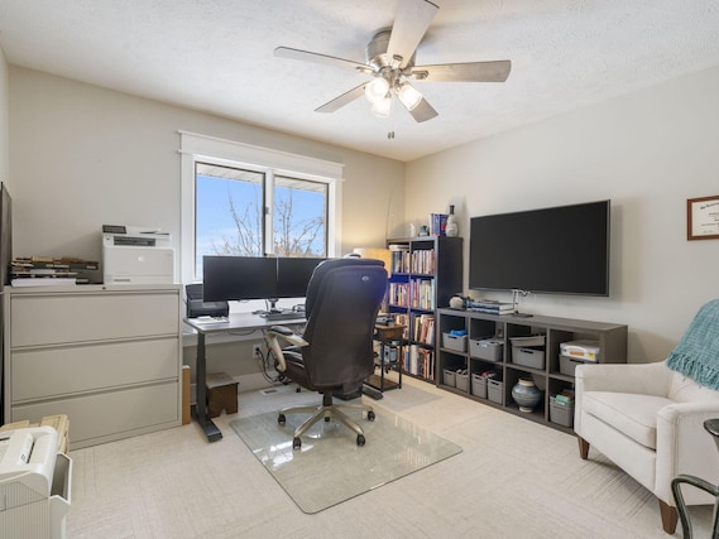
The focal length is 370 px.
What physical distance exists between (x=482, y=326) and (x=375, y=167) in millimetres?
2253

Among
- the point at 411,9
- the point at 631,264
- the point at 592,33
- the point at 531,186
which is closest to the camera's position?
the point at 411,9

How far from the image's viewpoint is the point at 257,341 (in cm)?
352

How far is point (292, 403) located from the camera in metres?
3.10

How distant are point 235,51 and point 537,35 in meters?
1.77

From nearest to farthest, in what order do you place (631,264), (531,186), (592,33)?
(592,33) → (631,264) → (531,186)

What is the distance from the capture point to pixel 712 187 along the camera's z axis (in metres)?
2.26

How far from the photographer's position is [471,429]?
260cm

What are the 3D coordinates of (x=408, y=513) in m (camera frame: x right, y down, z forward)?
(0.23, 1.14, 1.72)

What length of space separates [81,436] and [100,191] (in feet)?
5.61

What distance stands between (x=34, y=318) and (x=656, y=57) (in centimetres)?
406

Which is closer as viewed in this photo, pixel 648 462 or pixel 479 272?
pixel 648 462

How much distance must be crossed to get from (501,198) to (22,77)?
3819mm

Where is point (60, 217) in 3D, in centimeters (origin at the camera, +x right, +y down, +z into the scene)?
(-213, -37, 272)

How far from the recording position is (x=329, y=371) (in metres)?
2.31

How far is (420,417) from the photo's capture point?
2.82 meters

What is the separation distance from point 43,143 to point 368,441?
9.94 ft

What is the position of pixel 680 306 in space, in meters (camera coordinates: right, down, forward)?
(2.15, 0.24, 2.38)

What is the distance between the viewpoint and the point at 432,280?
3734 mm

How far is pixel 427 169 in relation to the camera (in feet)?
14.3

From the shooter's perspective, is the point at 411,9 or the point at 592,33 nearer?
the point at 411,9

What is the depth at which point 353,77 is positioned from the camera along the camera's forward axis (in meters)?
2.61

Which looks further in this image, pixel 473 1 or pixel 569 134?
pixel 569 134
